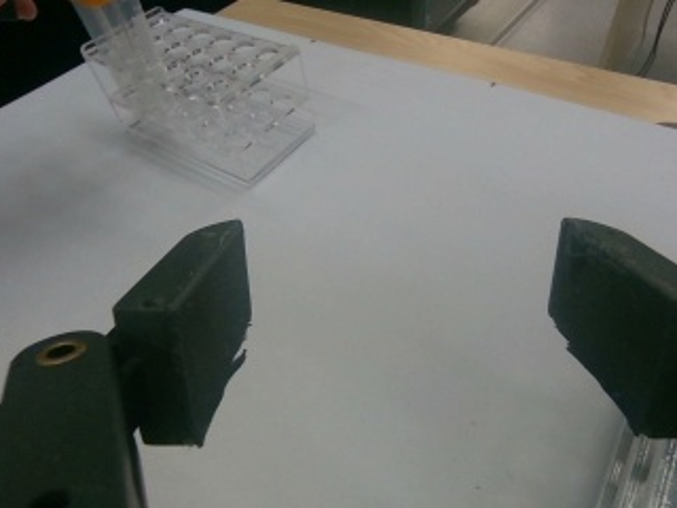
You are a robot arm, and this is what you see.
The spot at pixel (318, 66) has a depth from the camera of 45 cm.
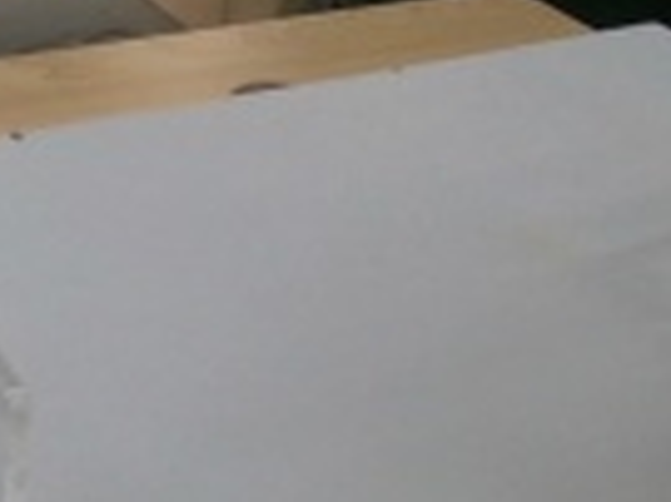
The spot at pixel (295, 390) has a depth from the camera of 32 cm.
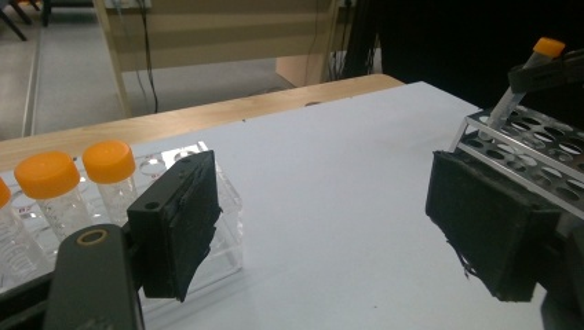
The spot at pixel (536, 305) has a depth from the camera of 23 cm.
